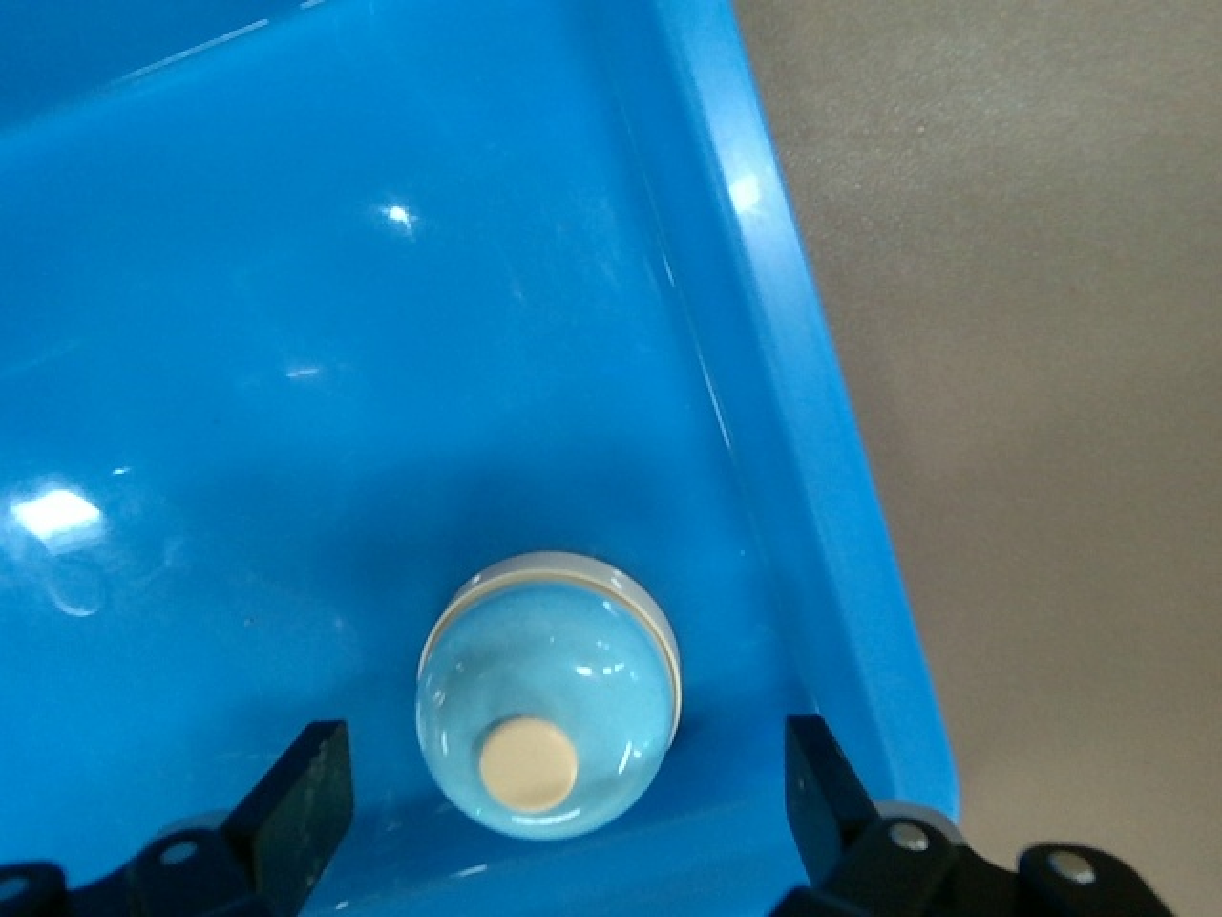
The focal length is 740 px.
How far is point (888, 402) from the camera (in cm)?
17.9
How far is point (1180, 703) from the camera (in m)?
0.188
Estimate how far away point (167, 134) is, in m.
0.173
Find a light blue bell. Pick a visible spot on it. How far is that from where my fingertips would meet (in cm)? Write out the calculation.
Where the fingertips would meet: at (566, 730), depth ≈ 16.4 cm
Light blue bell: at (548, 696), depth ≈ 15.3 cm
Ahead = object depth - fingertip depth = 15.3 - 16.4 = -1.1 cm
Right of the fingertips ≈ -0.3 cm
Down from the fingertips ≈ -1.1 cm
Total distance = √(ahead² + right² + down²) = √((-1.1)² + (-0.3)² + (-1.1)²) = 1.6 cm
